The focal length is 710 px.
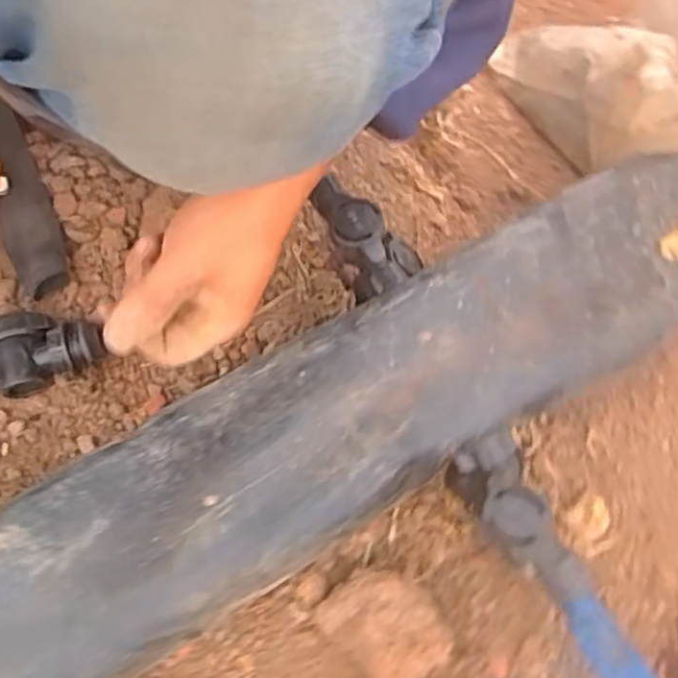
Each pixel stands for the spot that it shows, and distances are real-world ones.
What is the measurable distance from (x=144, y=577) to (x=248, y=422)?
0.091 meters

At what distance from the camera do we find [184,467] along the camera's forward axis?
1.146ft

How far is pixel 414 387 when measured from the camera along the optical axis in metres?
0.377

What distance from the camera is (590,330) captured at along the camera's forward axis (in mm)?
418

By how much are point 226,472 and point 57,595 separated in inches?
3.88

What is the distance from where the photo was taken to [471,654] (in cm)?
39.7

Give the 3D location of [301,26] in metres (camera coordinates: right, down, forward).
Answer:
(-0.010, -0.071, 0.163)

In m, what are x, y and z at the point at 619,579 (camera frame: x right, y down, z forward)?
(0.158, 0.142, 0.444)

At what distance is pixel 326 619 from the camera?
0.382m

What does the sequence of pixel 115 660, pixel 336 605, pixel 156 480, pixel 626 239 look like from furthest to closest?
pixel 626 239, pixel 336 605, pixel 156 480, pixel 115 660

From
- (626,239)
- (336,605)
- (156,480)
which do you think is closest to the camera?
(156,480)

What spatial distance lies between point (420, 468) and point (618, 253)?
0.624 ft

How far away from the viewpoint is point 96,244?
46.8 cm

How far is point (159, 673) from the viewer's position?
37.9 cm

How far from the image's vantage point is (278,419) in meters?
0.360

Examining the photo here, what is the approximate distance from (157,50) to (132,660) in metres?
0.272

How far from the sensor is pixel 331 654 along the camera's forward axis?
0.391m

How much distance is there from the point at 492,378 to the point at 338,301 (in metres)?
0.118

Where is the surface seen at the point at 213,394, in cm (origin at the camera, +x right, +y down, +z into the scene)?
(-6.9, 3.0, 36.8)

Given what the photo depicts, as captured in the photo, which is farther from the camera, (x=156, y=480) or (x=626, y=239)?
(x=626, y=239)

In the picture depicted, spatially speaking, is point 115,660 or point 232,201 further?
point 232,201

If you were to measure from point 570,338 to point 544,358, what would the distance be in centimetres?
2.1

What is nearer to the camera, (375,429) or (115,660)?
(115,660)
